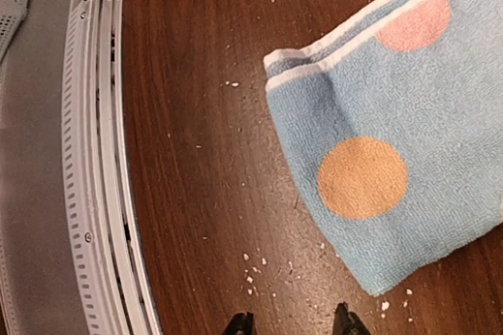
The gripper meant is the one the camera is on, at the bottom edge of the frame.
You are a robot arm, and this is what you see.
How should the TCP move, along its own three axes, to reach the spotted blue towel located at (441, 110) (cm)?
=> 7.4 to the right / 4.5 up / 8.5 forward
